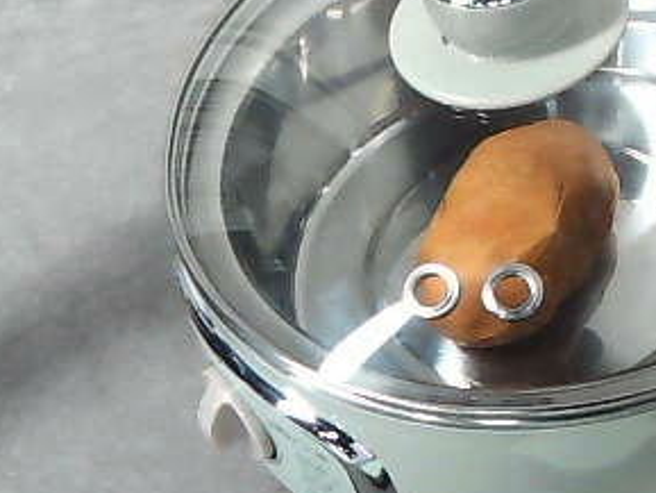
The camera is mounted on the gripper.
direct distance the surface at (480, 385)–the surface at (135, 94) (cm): 31
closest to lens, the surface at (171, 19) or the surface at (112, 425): surface at (112, 425)
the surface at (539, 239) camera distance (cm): 35
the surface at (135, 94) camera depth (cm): 60
